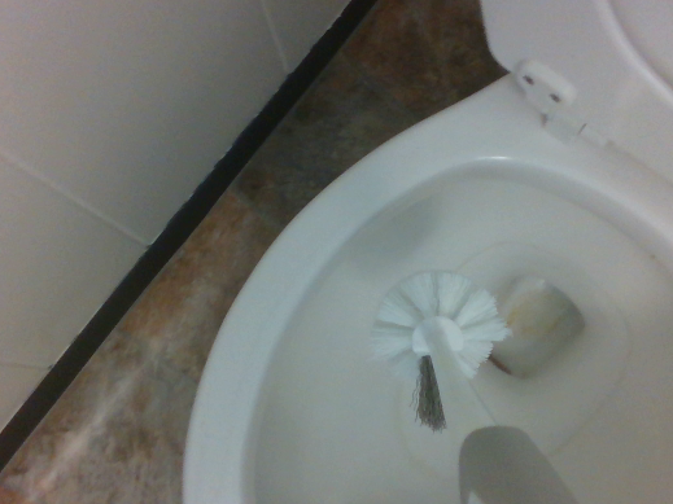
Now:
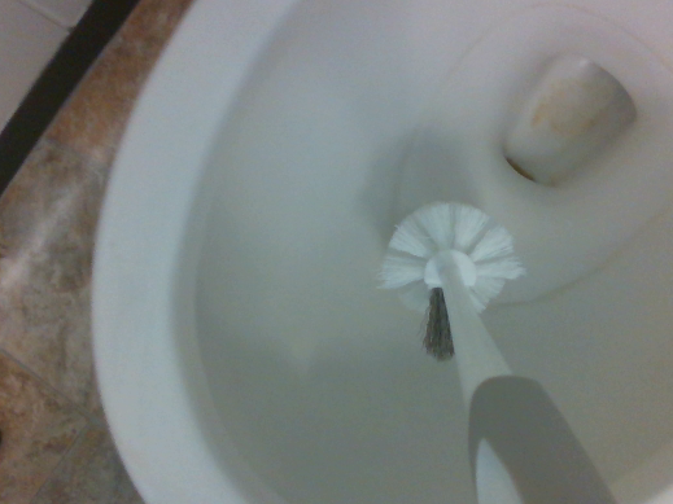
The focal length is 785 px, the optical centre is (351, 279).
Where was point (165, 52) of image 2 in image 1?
[247, 286]
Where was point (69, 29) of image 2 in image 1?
[147, 246]
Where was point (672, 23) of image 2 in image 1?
[601, 262]
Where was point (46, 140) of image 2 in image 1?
[116, 332]
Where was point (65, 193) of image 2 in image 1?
[125, 377]
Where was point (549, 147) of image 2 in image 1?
[521, 345]
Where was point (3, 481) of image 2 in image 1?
out of view
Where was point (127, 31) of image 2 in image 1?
[186, 249]
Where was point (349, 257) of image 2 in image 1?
[366, 430]
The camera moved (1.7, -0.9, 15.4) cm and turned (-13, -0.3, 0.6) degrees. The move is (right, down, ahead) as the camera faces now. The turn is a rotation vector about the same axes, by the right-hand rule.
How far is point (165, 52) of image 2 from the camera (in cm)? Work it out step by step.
Same point in image 1: (247, 286)
Lens distortion: small
With the camera's turn undone = (247, 286) rotated by (13, 0.3, -0.6) degrees = (248, 106)
Disparity in x = 248 − 165 = 83 px
Pixels from centre = 248 − 351 = -103 px
Depth = (focal length × move right − pixels from centre × move ahead) / disparity = (785 × 1.7 − (-103) × 15.4) / 83 = (1334.5 − (-1586.2)) / 83 = 2920.7 / 83 = 35.2 cm
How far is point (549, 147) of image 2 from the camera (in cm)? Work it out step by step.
Same point in image 1: (521, 345)
Lens distortion: small
With the camera's turn undone = (521, 345) rotated by (13, 0.3, -0.6) degrees = (526, 164)
Disparity in x = 526 − 549 = -23 px
Pixels from centre = 526 − 351 = 175 px
Depth = (focal length × move right − pixels from centre × move ahead) / disparity = (785 × 1.7 − 175 × 15.4) / (-23) = (1334.5 − 2695) / (-23) = -1360.5 / (-23) = 59.2 cm
